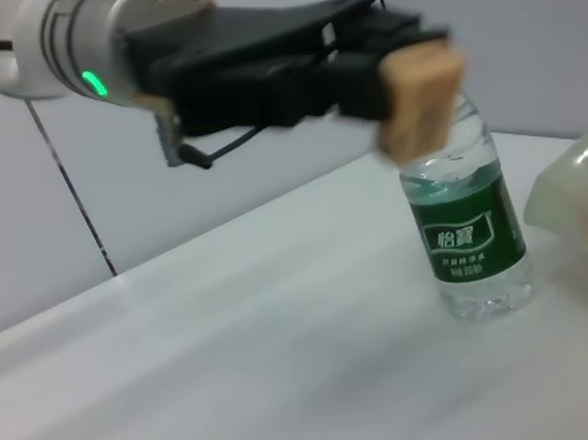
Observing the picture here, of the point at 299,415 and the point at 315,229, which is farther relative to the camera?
the point at 315,229

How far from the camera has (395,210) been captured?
0.742 m

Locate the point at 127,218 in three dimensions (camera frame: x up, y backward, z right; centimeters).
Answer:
(0.2, -88.4, -17.9)

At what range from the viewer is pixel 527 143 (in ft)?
2.560

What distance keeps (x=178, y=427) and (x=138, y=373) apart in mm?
109

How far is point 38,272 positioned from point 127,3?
0.526m

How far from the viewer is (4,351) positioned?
77.9 cm

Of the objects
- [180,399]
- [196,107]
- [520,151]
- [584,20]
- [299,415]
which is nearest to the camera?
[196,107]

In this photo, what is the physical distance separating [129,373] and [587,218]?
349mm

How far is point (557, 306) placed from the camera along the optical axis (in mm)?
479

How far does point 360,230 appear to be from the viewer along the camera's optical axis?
727mm

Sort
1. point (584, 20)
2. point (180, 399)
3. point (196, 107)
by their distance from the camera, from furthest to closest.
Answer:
point (584, 20) → point (180, 399) → point (196, 107)

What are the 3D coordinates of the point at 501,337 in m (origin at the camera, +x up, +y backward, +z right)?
(-0.069, -0.471, 0.121)

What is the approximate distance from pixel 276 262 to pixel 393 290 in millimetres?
170

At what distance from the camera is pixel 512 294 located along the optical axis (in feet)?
1.597

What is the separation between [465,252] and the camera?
0.475m

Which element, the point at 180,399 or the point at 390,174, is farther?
the point at 390,174

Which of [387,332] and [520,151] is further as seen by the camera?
[520,151]

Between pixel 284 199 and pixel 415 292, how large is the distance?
362 millimetres

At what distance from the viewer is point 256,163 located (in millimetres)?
921

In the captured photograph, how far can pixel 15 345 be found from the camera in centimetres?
78.5

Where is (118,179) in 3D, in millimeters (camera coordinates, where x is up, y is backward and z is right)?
(43, -872, -186)

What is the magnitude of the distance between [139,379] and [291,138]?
40.1 centimetres
